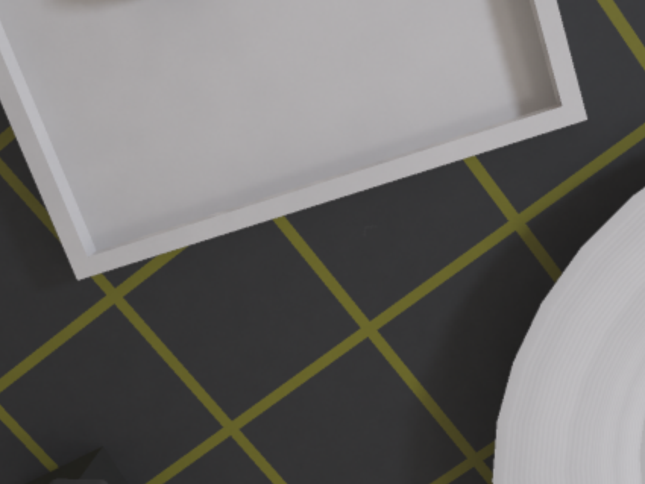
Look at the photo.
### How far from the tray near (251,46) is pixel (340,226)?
2.2 in

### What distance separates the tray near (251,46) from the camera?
8.7 in

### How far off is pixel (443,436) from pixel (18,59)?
6.6 in

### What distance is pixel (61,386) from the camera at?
10.0 in

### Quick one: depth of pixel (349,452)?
9.9 in

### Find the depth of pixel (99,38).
8.8 in

